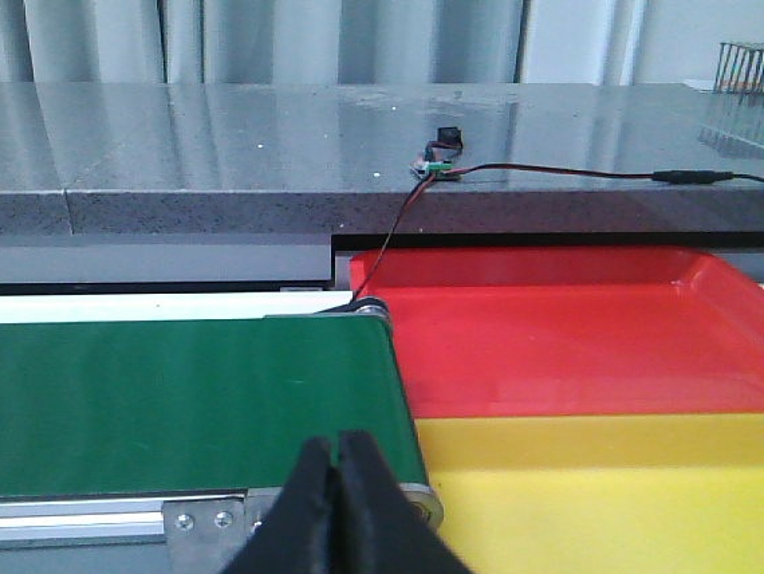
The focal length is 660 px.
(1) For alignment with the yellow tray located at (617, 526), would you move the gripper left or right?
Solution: right
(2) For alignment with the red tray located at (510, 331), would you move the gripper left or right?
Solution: right
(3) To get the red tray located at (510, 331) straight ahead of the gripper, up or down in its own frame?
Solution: down
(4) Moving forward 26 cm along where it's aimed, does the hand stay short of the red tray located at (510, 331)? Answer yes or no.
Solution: yes
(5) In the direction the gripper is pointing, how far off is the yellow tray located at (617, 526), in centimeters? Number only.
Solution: 18.5
